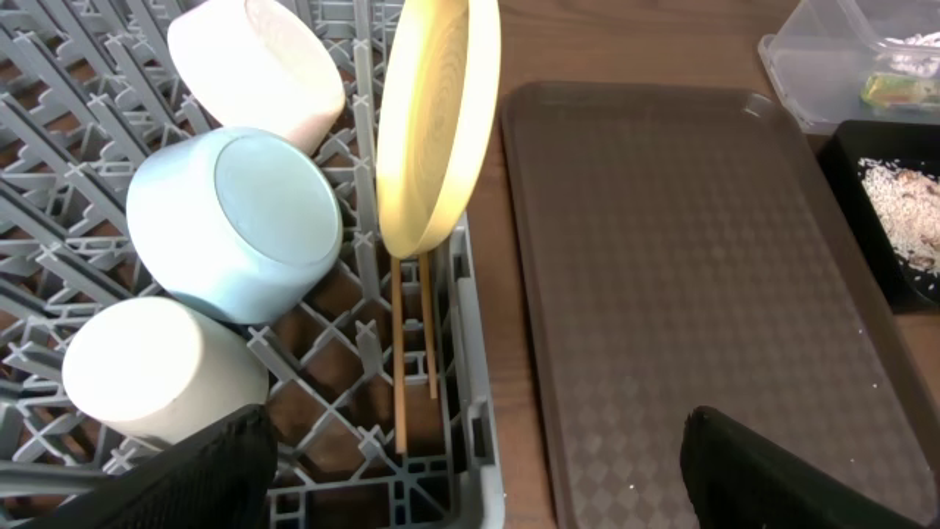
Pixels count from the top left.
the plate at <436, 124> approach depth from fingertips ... 25.4 centimeters
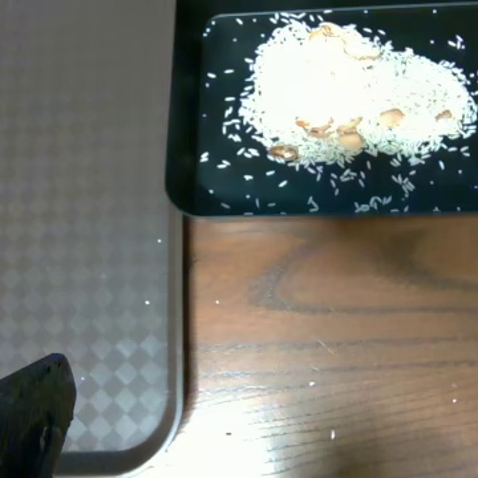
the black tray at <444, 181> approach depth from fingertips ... 22.0 centimeters
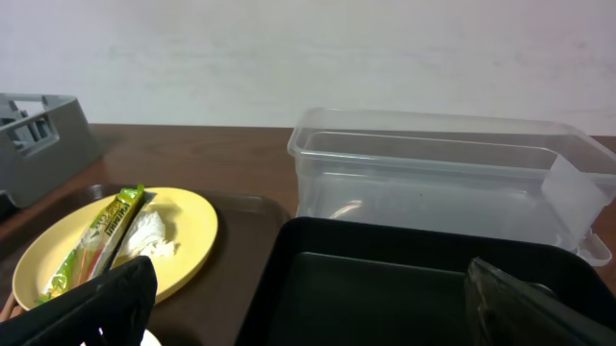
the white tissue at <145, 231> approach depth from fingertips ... 19.6 centimeters
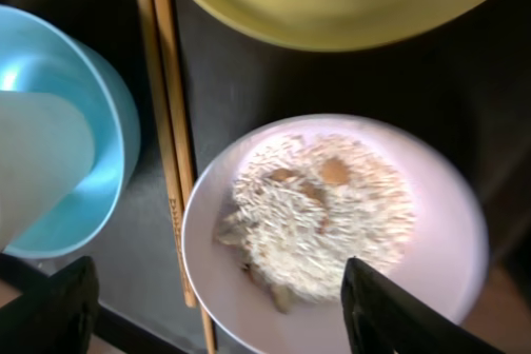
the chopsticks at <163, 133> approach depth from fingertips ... 10.5 centimeters
